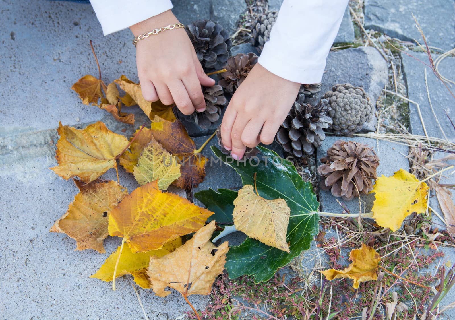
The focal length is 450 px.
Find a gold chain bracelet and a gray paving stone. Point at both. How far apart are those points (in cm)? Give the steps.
Gold chain bracelet: pixel (156, 32), depth ≈ 40.3 cm
Gray paving stone: pixel (384, 168), depth ≈ 46.1 cm
Offset across the image ≈ 25.7 cm
Depth offset = 46.1 - 40.3 = 5.8 cm
Total distance = √(offset across the image² + depth offset²) = √(25.7² + 5.8²) = 26.3 cm
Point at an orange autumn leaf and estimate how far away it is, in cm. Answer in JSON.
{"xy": [154, 217], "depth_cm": 38.4}
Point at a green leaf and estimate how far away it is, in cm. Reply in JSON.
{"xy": [299, 222], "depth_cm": 40.5}
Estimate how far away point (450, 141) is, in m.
0.481
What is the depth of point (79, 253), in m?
0.407
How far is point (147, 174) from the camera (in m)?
0.416
